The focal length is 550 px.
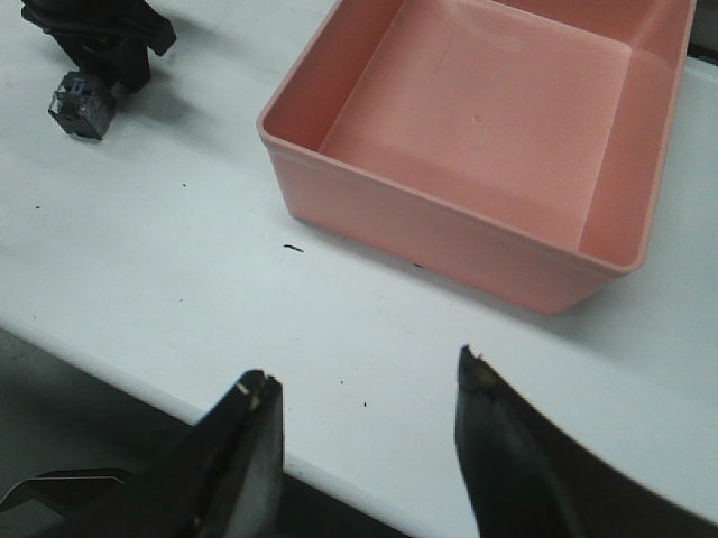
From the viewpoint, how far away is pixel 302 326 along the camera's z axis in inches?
15.10

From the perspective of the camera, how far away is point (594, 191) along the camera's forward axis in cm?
44.3

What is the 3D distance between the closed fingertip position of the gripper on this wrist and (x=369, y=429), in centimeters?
25.1

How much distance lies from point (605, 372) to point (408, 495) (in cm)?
15.8

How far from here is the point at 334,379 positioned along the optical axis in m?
0.368

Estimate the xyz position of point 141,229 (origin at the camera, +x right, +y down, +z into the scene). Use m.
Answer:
(-0.159, -0.020, 0.412)

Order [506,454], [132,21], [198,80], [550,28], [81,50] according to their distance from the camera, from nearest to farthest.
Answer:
[506,454], [132,21], [81,50], [198,80], [550,28]

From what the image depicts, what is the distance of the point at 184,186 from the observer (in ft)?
1.414

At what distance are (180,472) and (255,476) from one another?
0.020 metres

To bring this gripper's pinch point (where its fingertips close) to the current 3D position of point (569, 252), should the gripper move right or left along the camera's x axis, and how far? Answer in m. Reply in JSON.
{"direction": "right", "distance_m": 0.115}

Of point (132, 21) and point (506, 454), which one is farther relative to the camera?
point (132, 21)

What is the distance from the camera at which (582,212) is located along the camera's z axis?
43.4cm

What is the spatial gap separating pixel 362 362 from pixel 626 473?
0.178m

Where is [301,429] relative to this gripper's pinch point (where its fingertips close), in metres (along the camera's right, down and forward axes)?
(-0.038, 0.079, 0.236)

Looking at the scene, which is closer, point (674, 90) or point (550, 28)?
point (674, 90)

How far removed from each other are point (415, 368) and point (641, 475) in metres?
0.153

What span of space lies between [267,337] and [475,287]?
0.496 ft

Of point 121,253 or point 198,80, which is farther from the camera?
point 198,80

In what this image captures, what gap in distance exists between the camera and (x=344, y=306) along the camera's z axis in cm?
39.2

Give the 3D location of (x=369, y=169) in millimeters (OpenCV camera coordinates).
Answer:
(11, -69, 443)

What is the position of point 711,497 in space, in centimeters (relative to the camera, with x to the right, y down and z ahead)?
(22.1, 15.0, 34.4)

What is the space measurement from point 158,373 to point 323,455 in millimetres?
120

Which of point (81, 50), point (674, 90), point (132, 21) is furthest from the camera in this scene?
point (81, 50)

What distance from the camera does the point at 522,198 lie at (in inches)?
17.19

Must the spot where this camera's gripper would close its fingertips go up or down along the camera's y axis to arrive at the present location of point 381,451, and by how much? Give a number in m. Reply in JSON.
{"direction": "down", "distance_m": 0.091}

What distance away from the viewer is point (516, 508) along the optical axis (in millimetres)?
77

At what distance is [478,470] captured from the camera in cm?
9.7
